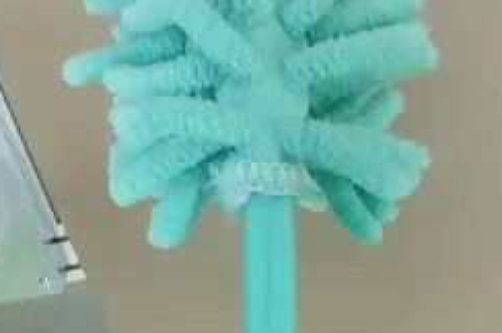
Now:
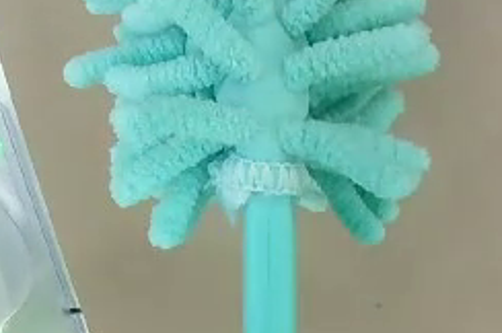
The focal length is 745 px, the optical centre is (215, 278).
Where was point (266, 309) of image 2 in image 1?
moved
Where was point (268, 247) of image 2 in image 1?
moved
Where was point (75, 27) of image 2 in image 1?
out of view
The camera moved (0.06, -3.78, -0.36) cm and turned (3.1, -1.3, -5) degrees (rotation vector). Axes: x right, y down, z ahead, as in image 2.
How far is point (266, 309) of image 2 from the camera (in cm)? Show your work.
Match in image 1: it moved, so can't triangulate
Estimated depth: about 12.6 cm
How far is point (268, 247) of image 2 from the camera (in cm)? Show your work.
Match in image 1: it moved, so can't triangulate
Estimated depth: about 12.5 cm
